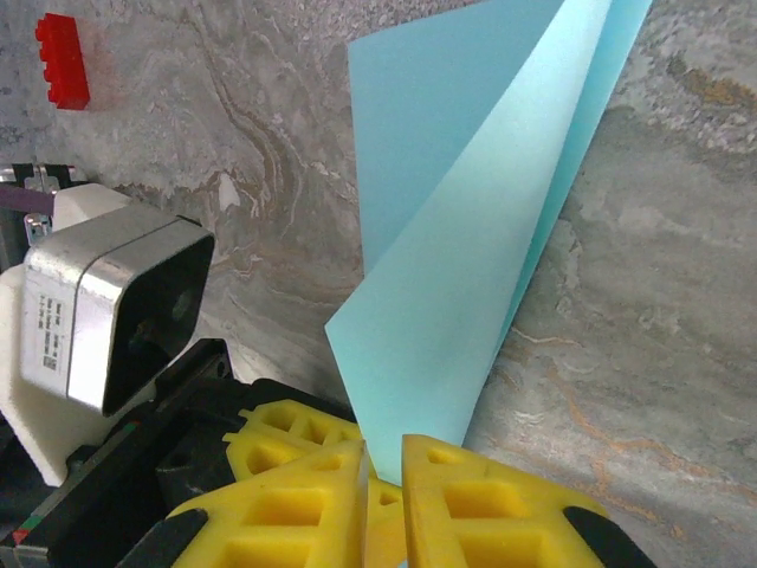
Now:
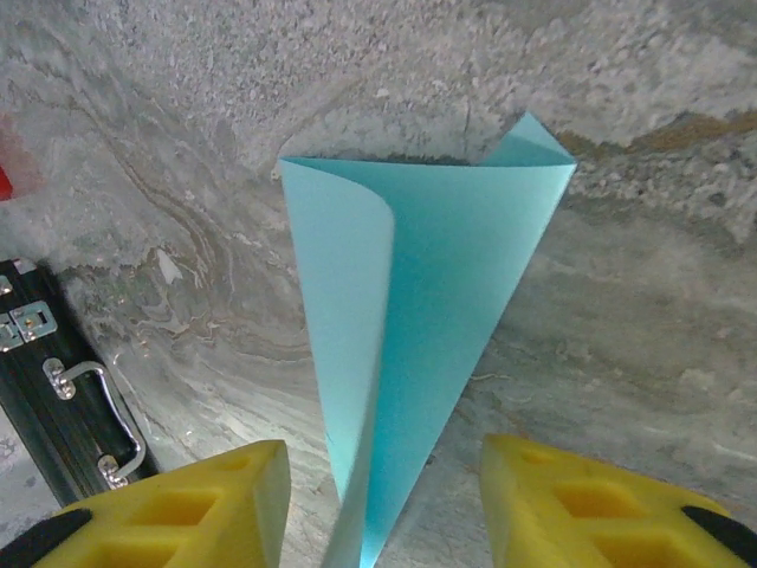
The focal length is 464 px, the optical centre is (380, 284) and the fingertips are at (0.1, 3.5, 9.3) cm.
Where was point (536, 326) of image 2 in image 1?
[625, 288]
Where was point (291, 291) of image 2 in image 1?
[355, 228]
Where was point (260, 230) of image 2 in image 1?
[343, 160]
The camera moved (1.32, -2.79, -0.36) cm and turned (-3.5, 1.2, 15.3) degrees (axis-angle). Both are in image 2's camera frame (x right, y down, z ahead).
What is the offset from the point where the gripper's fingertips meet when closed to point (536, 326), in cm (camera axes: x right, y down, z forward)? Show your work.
Match in image 1: (625, 288)
Lens distortion: small
Corrected for the turn = (625, 288) rotated by (3.5, -1.2, -15.3) degrees = (603, 197)
Shift in y = 197 − 326 = -129 px
Pixels from centre = 197 − 284 = -87 px
Depth = (focal length × move down − pixels from centre × move ahead) ÷ shift = (464 × (-2.79) − (-87) × (-0.36)) ÷ (-129) = (-1294.56 − 31.32) ÷ (-129) = -1325.88 ÷ (-129) = 10.3 cm
Right of the camera = (x − centre x) × depth ÷ focal length = (536 − 380) × 10.3 ÷ 464 = 3.5 cm
Down from the camera = (y − centre y) × depth ÷ focal length = (326 − 284) × 10.3 ÷ 464 = 0.9 cm
From the fingertips = (right, down, depth) − fingertips = (3.5, 0.9, 10.3) − (0.1, 3.5, 9.3) = (3.4, -2.6, 1.0) cm
Between the fingers? no
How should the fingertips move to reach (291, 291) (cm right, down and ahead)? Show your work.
Match in image 1: (355, 228)
Lens distortion: small
Corrected for the turn = (355, 228) rotated by (3.5, -1.2, -15.3) degrees = (327, 209)
Shift in y = 209 − 291 = -82 px
Pixels from centre = 209 − 284 = -75 px
Depth = (focal length × move down − pixels from centre × move ahead) ÷ shift = (464 × (-2.79) − (-75) × (-0.36)) ÷ (-82) = (-1294.56 − 27) ÷ (-82) = -1321.56 ÷ (-82) = 16.1 cm
Right of the camera = (x − centre x) × depth ÷ focal length = (291 − 380) × 16.1 ÷ 464 = -3.1 cm
Down from the camera = (y − centre y) × depth ÷ focal length = (291 − 284) × 16.1 ÷ 464 = 0.2 cm
From the fingertips = (right, down, depth) − fingertips = (-3.1, 0.2, 16.1) − (0.1, 3.5, 9.3) = (-3.2, -3.3, 6.8) cm
Between the fingers? no
